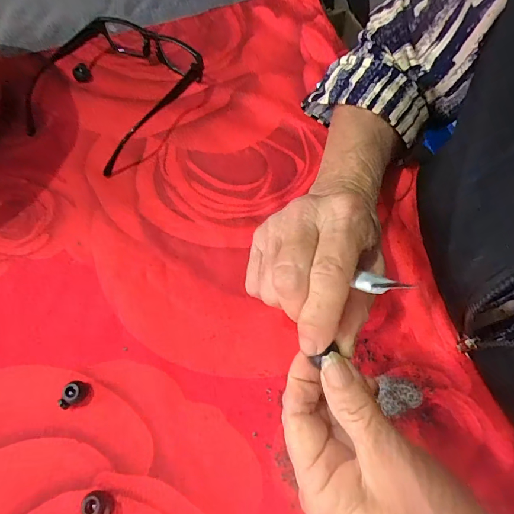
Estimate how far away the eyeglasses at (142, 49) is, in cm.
36.6
